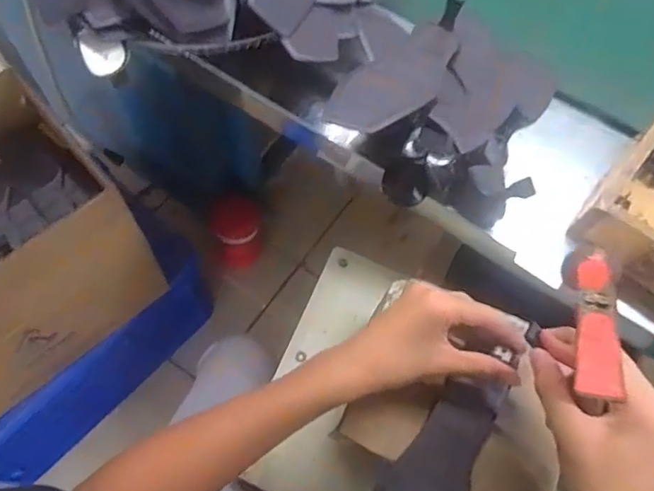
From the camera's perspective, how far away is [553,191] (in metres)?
0.649

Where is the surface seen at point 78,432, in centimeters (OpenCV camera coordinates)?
(-51.4, 38.7, 108.2)

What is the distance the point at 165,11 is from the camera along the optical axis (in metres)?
0.515

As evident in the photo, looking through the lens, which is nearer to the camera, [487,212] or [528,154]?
[487,212]

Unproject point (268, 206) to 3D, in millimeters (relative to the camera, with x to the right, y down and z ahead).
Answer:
(-139, -90, 1262)

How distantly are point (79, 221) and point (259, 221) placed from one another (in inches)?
22.05

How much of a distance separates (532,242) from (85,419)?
0.936 metres

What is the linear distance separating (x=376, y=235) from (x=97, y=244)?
70.4 centimetres

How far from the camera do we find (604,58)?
1.099 metres

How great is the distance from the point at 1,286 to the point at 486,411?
613 mm

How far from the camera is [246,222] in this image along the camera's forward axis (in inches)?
49.55

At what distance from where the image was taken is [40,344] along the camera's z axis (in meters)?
0.824

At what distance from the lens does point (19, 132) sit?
0.851m

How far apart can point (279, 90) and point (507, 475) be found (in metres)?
0.484

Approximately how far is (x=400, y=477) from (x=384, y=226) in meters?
0.922

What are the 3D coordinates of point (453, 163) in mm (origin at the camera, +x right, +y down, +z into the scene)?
(119, -78, 541)

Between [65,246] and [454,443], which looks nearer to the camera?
[454,443]

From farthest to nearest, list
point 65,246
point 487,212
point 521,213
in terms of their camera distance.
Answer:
point 65,246 → point 521,213 → point 487,212

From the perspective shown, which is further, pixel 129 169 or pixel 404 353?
pixel 129 169

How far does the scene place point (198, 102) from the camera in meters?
1.085

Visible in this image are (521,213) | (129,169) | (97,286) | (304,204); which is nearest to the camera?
(521,213)

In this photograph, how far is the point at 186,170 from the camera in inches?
45.30

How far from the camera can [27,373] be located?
2.784 ft
